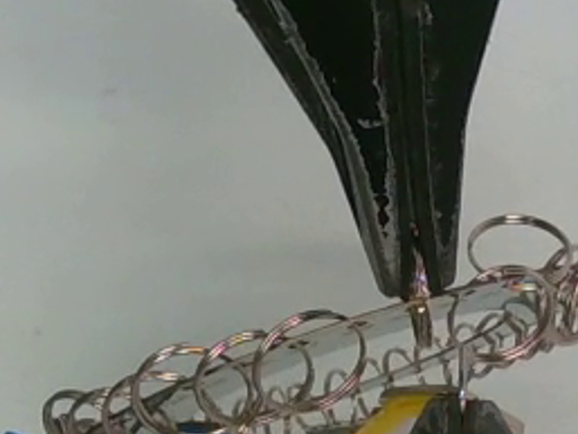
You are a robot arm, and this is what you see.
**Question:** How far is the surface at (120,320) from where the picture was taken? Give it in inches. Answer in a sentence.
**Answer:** The camera sees the surface at (120,320) at a depth of 15.5in.

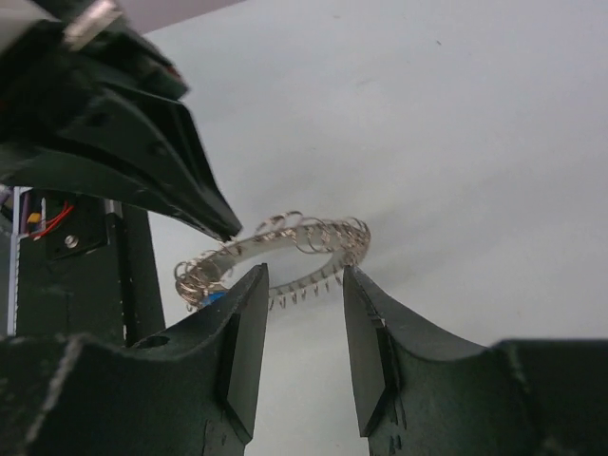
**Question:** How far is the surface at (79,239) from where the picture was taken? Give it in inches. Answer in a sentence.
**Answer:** The camera sees the surface at (79,239) at a depth of 17.0in.

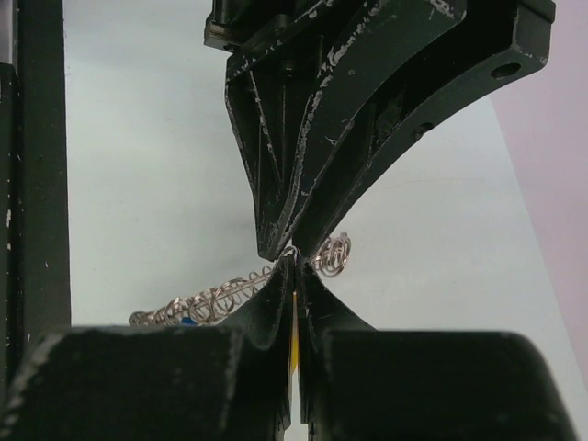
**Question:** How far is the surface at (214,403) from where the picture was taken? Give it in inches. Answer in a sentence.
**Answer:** The camera sees the surface at (214,403) at a depth of 1.2in.

